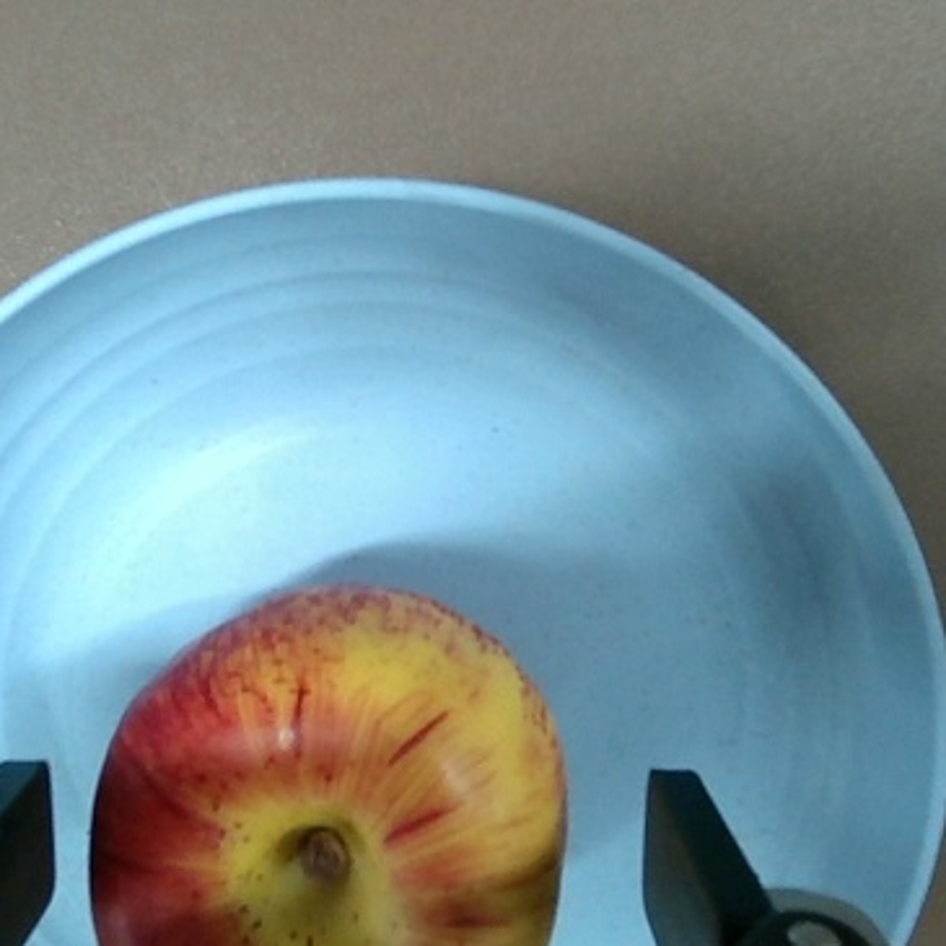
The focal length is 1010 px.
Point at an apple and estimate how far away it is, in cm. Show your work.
Location: (330, 825)
Edge pixels: (94, 822), (563, 822)
Span in pixels = 563 - 94 = 469 px
Actual span ~ 6.6 cm
Depth = focal length * actual span / span in pixels = 1010 * 6.6 / 469 = 14.2 cm
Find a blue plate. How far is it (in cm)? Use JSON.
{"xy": [462, 397], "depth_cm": 18.3}
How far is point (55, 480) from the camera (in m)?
0.18
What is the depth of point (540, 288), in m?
0.17
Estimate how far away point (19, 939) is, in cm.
13.8
